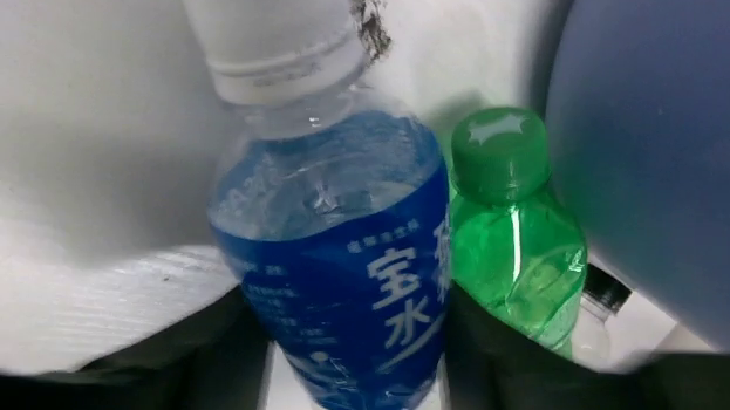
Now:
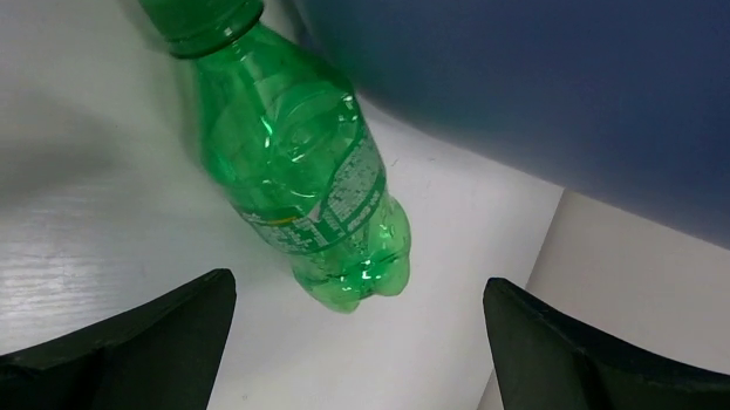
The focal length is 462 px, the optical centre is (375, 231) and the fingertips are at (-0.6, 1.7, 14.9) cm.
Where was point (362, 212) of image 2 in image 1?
[557, 345]
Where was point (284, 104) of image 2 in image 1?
[535, 251]
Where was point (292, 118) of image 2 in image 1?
[537, 262]
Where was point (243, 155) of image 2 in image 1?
[490, 284]
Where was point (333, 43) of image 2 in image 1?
[573, 187]
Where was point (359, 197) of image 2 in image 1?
[561, 337]
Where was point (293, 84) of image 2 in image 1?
[549, 237]
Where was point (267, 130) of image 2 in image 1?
[515, 269]
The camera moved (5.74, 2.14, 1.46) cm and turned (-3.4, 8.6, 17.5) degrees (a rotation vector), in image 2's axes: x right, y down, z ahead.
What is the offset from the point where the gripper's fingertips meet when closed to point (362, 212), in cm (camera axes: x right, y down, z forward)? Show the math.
In image 1: (557, 345)
Lens distortion: small
With the camera's turn undone = (557, 345) rotated by (3.4, -8.6, -17.5) degrees = (500, 266)
Parallax in x = 500 - 362 = 138 px
Pixels from centre = 500 - 375 = 125 px
Depth = (focal length * move right - pixels from centre * move ahead) / parallax = (462 * 5.74 - 125 * 1.46) / 138 = (2651.88 - 182.5) / 138 = 2469.38 / 138 = 17.9 cm
Right of the camera = (x - centre x) * depth / focal length = (362 - 375) * 17.9 / 462 = -0.5 cm
Down from the camera = (y - centre y) * depth / focal length = (212 - 231) * 17.9 / 462 = -0.7 cm
From the fingertips = (right, down, depth) - fingertips = (-0.5, -0.7, 17.9) - (-0.6, 1.7, 14.9) = (0.1, -2.4, 3.0) cm
Between the fingers? no
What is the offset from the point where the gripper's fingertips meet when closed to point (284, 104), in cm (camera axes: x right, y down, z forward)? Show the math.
In image 1: (535, 251)
Lens distortion: small
With the camera's turn undone = (535, 251) rotated by (3.4, -8.6, -17.5) degrees = (456, 187)
Parallax in x = 456 - 284 = 172 px
Pixels from centre = 456 - 375 = 81 px
Depth = (focal length * move right - pixels from centre * move ahead) / parallax = (462 * 5.74 - 81 * 1.46) / 172 = (2651.88 - 118.26) / 172 = 2533.62 / 172 = 14.7 cm
Right of the camera = (x - centre x) * depth / focal length = (284 - 375) * 14.7 / 462 = -2.9 cm
Down from the camera = (y - centre y) * depth / focal length = (104 - 231) * 14.7 / 462 = -4.0 cm
From the fingertips = (right, down, depth) - fingertips = (-2.9, -4.0, 14.7) - (-0.6, 1.7, 14.9) = (-2.3, -5.7, -0.2) cm
Between the fingers? no
